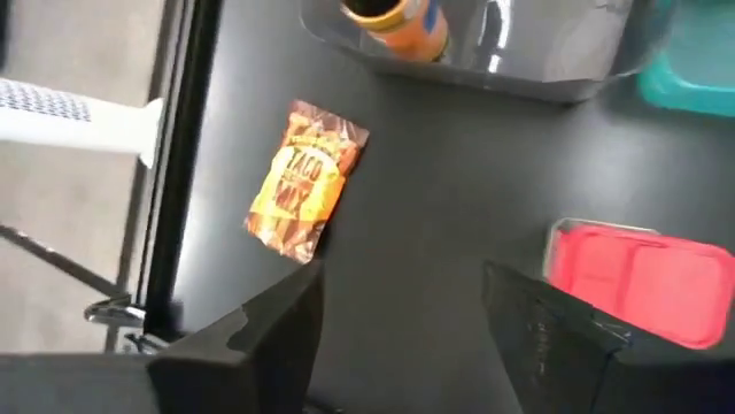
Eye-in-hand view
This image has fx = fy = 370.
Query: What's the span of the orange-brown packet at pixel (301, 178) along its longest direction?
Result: 12.5 cm.
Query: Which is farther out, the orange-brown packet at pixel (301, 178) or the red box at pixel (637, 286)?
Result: The orange-brown packet.
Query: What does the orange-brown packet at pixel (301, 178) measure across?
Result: 6.7 cm.
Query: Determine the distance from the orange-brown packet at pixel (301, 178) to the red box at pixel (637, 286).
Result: 23.5 cm.
